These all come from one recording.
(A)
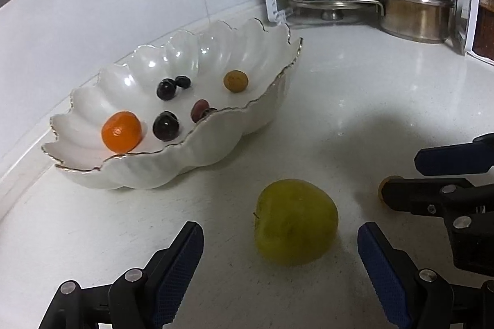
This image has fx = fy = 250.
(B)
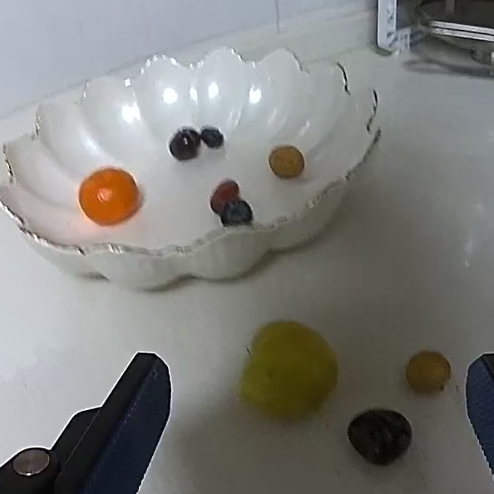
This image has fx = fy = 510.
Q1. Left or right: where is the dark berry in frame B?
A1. right

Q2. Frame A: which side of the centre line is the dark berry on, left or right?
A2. left

